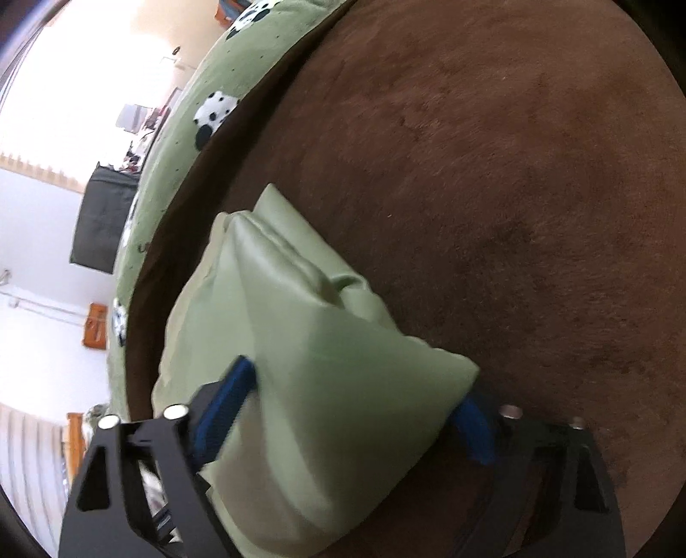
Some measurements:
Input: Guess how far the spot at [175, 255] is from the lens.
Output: 34.5 centimeters
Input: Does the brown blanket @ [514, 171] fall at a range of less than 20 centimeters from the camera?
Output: yes
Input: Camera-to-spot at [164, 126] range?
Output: 33.5 centimeters
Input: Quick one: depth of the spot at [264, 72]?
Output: 26.3 centimeters
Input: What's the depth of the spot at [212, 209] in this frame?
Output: 35.2 centimeters
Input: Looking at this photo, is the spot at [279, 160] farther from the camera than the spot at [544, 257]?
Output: yes
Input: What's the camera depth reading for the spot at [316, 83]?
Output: 24.2 centimeters
